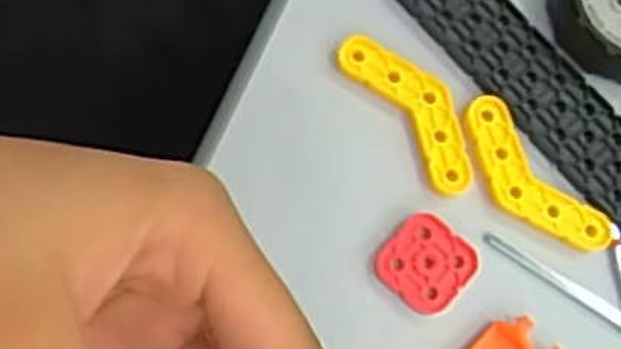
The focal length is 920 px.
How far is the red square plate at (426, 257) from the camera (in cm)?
27.5
